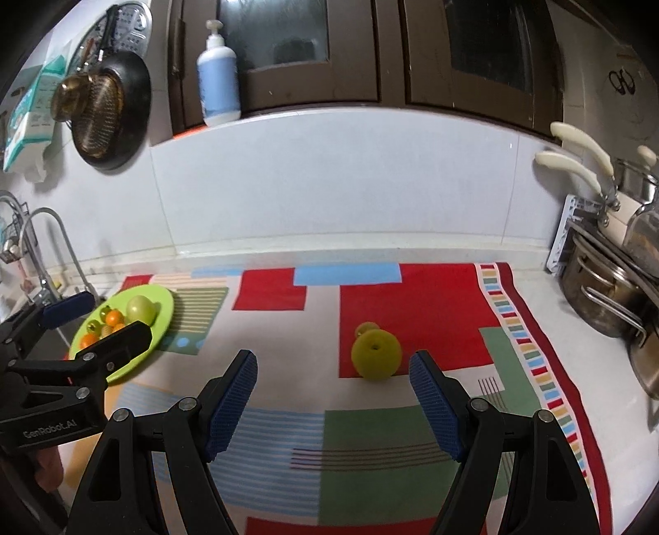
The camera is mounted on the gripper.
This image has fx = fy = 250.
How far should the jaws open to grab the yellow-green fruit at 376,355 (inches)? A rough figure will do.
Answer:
From the image, the width of the yellow-green fruit at 376,355 is estimated at 2 inches.
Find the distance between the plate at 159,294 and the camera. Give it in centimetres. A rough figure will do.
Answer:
In camera coordinates, the plate at 159,294 has a depth of 35 centimetres.
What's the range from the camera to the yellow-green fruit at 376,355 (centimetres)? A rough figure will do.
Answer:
From the viewpoint of this photo, the yellow-green fruit at 376,355 is 22 centimetres away.
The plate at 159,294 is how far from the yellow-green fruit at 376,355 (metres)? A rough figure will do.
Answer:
The distance of the yellow-green fruit at 376,355 from the plate at 159,294 is about 0.35 metres.
